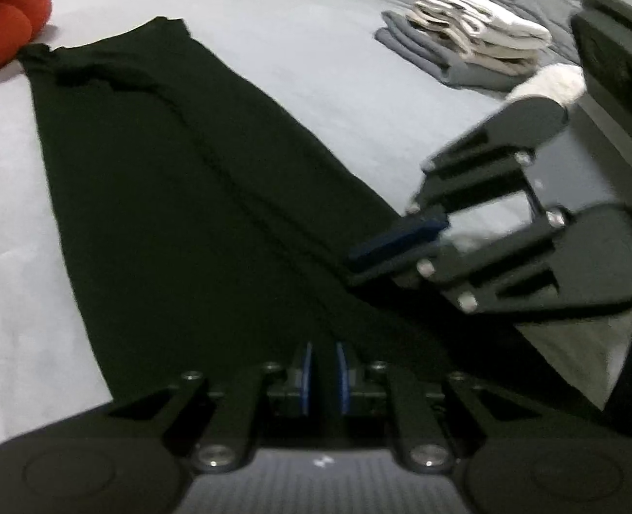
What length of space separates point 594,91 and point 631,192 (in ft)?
0.147

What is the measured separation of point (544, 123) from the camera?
0.455ft

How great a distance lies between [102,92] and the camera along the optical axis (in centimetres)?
26.3

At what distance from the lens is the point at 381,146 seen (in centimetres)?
28.5

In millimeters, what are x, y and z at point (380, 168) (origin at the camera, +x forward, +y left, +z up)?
(265, -48, 67)

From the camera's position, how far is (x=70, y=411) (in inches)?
4.69

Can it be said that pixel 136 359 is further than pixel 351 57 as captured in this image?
No

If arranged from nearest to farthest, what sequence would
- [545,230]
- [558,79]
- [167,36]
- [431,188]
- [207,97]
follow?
[545,230]
[431,188]
[207,97]
[167,36]
[558,79]

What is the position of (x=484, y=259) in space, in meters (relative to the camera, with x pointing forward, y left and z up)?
(0.132, -0.066, -0.001)

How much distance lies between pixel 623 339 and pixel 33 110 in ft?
1.811

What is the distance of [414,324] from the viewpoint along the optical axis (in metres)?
0.172

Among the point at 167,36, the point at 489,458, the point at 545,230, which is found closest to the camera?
the point at 489,458

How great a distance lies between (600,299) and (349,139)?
0.754 feet

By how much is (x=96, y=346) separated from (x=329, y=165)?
180 mm

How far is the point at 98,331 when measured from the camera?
5.53 inches

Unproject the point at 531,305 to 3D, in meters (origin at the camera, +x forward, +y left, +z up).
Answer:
(0.112, -0.077, -0.017)

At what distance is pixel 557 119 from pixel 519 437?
0.470 feet

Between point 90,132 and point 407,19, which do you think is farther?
point 407,19

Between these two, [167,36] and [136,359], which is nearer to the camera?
[136,359]

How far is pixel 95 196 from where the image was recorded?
0.188 meters

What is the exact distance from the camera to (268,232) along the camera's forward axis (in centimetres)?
19.8

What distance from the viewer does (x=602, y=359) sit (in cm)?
18.8

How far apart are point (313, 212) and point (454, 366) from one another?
0.116m
